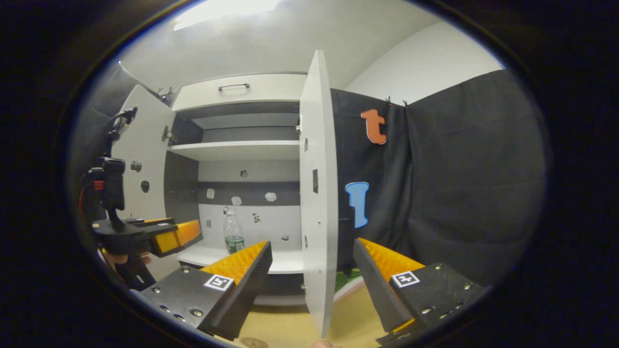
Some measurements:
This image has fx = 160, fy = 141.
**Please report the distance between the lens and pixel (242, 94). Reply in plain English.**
The camera sees pixel (242, 94) at a depth of 42.8 cm.

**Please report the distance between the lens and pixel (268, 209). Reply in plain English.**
The camera sees pixel (268, 209) at a depth of 68.8 cm.

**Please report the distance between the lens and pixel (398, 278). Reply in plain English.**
The camera sees pixel (398, 278) at a depth of 6.3 cm.

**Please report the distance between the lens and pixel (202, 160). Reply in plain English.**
The camera sees pixel (202, 160) at a depth of 61.7 cm.

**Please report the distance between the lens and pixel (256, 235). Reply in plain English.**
The camera sees pixel (256, 235) at a depth of 66.3 cm.

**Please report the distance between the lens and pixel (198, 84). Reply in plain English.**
The camera sees pixel (198, 84) at a depth of 40.6 cm.

